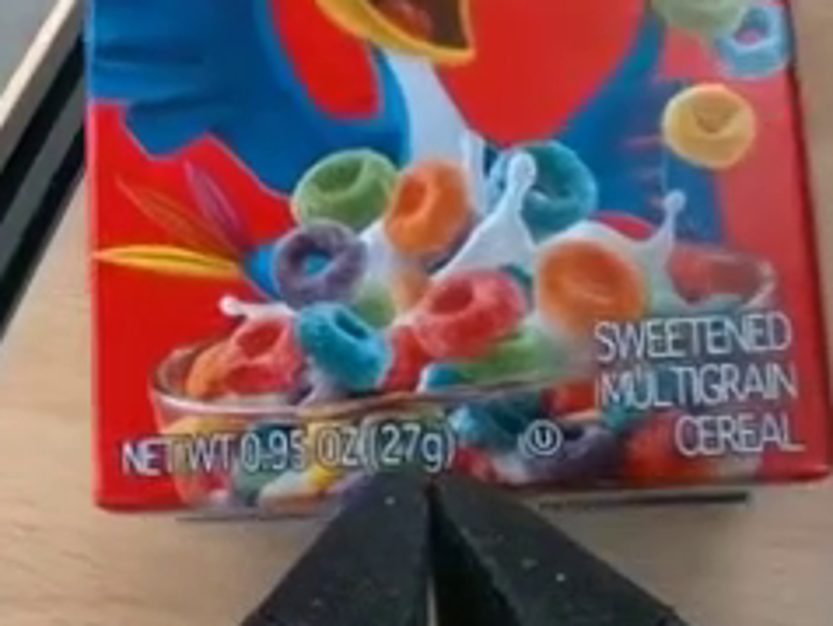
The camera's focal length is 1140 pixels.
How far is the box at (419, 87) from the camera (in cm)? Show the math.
True size ≈ 7.6 cm
Edge pixels: (93, 96), (793, 78)
Size in pixels = sqrt((793 - 93)^2 + (96 - 78)^2) = 700 px
Depth = focal length * true size / size in pixels = 1140 * 7.6 / 700 = 12.4 cm
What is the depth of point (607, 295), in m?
0.116
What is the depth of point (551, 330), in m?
0.116
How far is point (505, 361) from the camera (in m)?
0.116
